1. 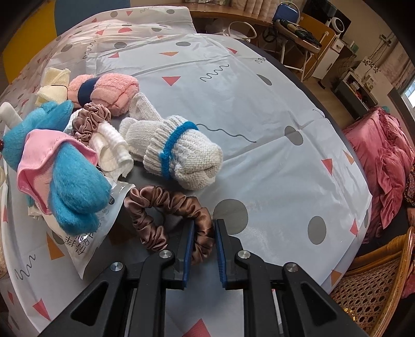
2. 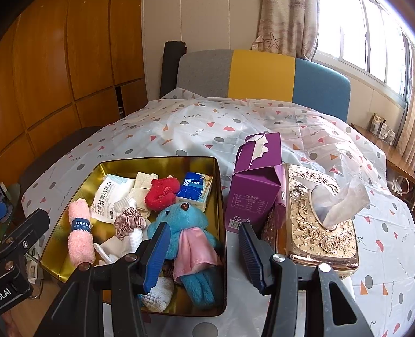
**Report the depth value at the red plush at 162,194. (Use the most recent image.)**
9.4 inches

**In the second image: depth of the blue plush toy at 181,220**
7.6 inches

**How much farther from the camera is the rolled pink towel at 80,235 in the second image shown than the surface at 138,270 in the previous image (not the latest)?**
4.3 inches

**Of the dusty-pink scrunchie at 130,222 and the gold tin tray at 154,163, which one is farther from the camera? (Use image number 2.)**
the gold tin tray

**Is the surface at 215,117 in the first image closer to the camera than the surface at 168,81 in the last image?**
yes

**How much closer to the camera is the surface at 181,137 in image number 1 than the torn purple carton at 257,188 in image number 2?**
3.3 inches

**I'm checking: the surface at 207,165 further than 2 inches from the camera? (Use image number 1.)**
yes

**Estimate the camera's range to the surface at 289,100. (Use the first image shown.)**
8.1 inches

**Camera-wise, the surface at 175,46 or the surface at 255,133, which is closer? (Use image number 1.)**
the surface at 255,133

